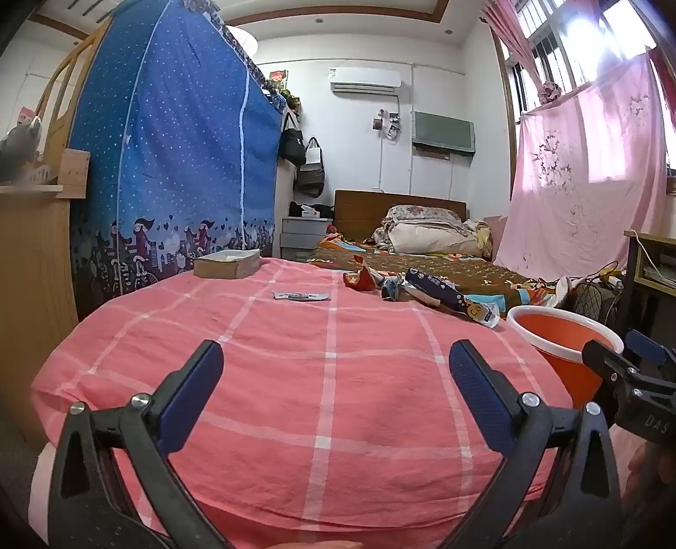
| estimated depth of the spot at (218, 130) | 976 millimeters |
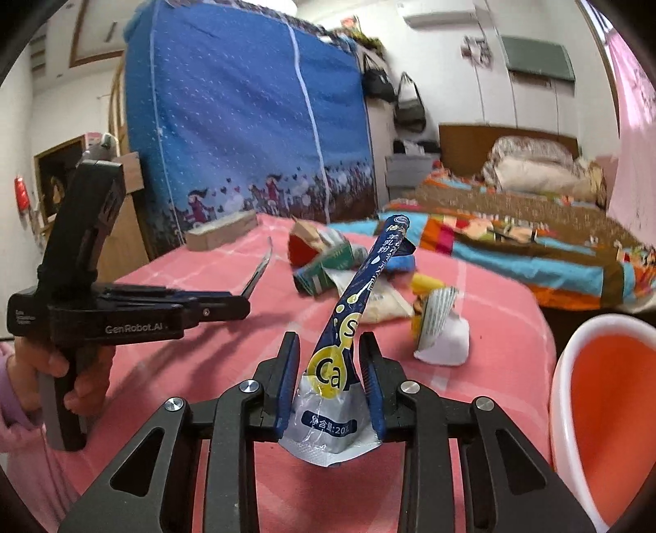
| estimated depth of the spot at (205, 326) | 196 millimeters |
